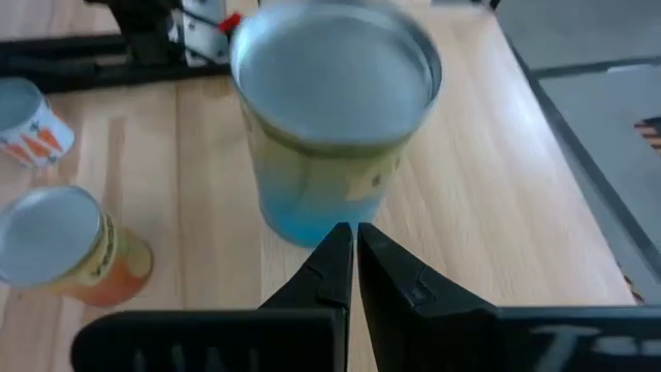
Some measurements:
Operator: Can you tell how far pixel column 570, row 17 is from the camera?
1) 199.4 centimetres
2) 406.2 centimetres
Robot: 1
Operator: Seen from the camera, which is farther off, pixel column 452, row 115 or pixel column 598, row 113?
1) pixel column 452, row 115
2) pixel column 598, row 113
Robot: 2
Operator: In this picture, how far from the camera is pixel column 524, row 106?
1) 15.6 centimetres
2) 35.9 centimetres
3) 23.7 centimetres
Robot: 3
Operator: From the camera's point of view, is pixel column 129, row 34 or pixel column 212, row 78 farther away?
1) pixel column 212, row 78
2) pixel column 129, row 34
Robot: 1
